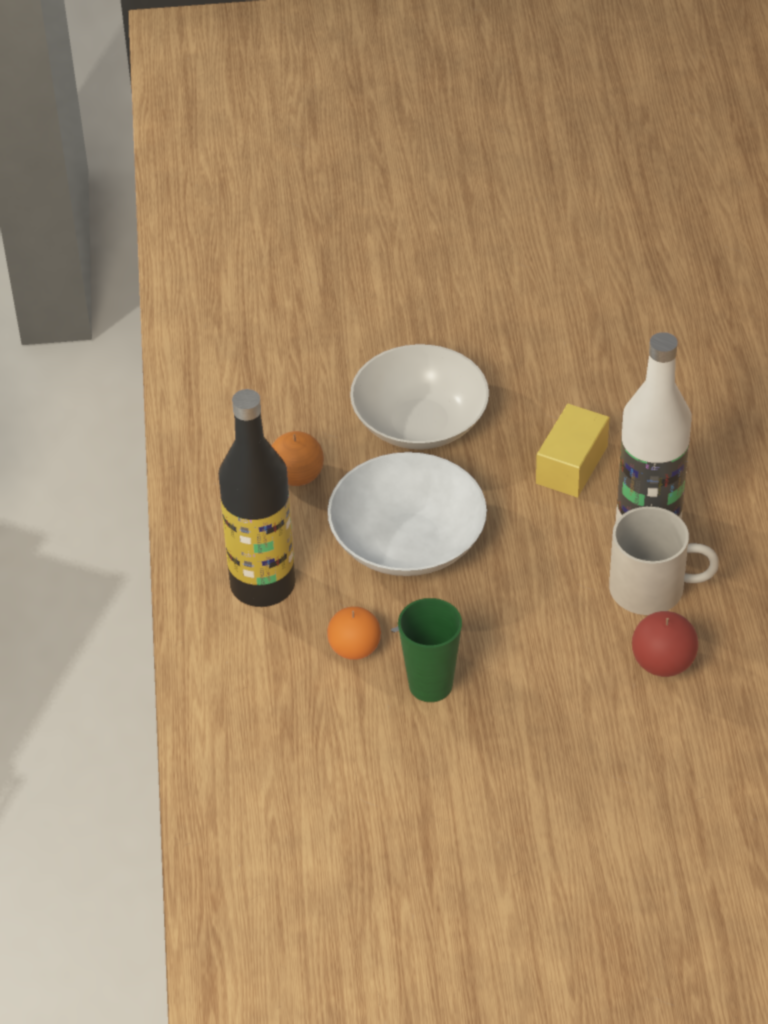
distance from the bowl at (407, 513) to the block at (572, 450): 0.21 meters
the block at (572, 450) distance from lens: 2.95 meters
the spot at (362, 532) depth: 2.93 meters
the bowl at (407, 513) depth (from camera): 2.95 meters
